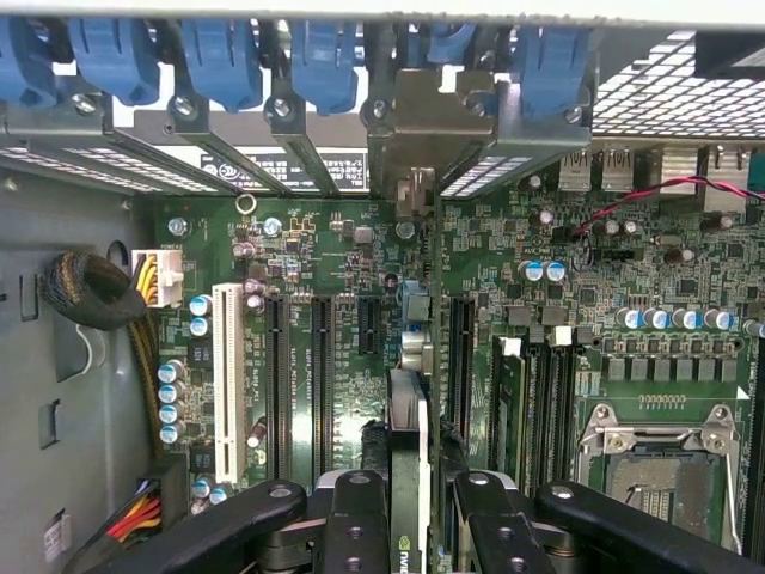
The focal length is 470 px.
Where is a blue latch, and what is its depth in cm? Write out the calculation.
Location: (324, 48)
Opposite edges: (290, 68), (353, 67)
Size in pixels = sqrt((353 - 290)**2 + (68 - 67)**2) = 63 px
Physical size ~ 1.1 cm
Depth = focal length * physical size / size in pixels = 470 * 1.1 / 63 = 8.2 cm
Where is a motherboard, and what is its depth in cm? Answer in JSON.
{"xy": [324, 239], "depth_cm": 20.7}
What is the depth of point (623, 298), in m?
0.21
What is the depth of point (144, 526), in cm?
18.4
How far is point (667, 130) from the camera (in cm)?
16.6
